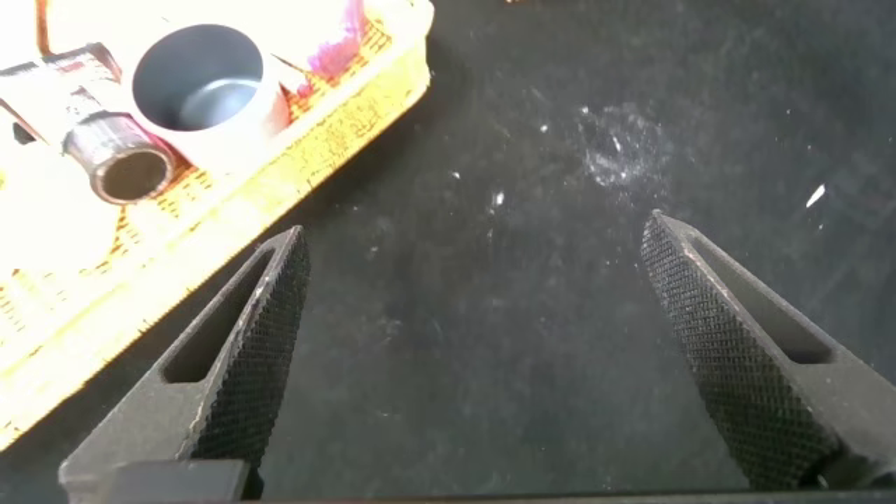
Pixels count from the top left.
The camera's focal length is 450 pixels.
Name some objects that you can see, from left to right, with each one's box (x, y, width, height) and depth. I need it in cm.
- yellow plastic basket: [0, 0, 433, 449], 23.2 cm
- white cup: [125, 24, 165, 148], 33.0 cm

